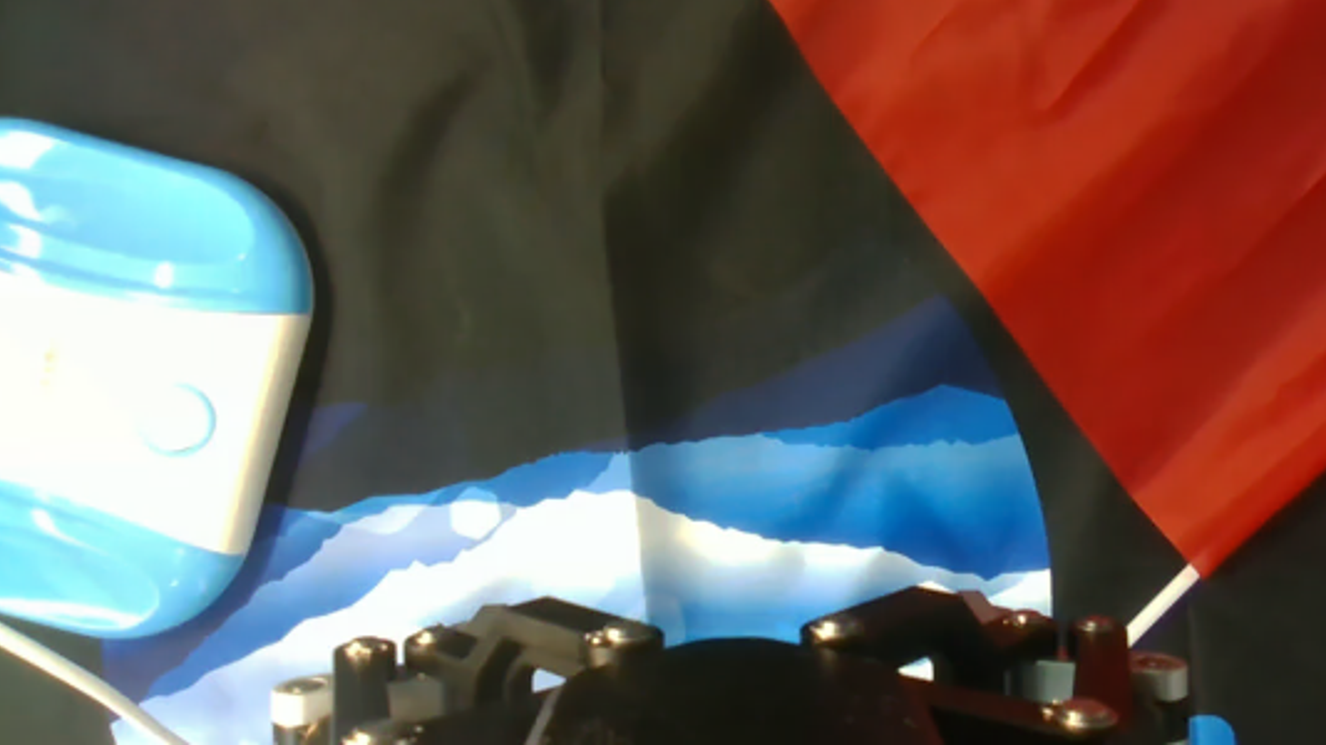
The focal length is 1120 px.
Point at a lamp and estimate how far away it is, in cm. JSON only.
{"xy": [100, 388], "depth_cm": 38.6}
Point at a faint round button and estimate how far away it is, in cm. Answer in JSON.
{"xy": [175, 420], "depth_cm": 38.9}
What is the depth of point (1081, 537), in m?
0.42
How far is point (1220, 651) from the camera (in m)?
0.43
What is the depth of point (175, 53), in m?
0.42
